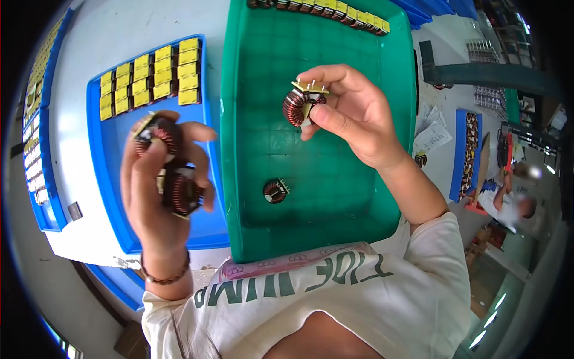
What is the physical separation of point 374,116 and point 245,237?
9.70 inches

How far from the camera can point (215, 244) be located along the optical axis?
0.858 ft

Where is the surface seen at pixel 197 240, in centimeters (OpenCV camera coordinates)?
(-15.2, 9.9, 25.9)

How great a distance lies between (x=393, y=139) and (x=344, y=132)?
0.057 metres

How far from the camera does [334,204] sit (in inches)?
13.37

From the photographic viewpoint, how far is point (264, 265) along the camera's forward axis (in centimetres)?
21.5

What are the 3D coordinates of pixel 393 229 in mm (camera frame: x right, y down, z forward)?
(186, 92, 296)

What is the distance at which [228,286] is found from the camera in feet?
0.545

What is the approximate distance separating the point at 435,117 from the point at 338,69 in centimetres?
39.2

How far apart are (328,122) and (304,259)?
16.8cm

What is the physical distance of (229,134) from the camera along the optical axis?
0.189m

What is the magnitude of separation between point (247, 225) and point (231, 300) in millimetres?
157

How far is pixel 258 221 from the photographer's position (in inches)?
11.98

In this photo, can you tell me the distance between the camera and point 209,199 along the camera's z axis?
0.140m

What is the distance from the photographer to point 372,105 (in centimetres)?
14.5

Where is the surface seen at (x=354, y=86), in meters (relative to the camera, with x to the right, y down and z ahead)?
(0.054, -0.080, 0.139)

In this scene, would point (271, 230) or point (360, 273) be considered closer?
point (360, 273)

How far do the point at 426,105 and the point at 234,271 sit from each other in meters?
0.517

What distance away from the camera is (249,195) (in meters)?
0.290
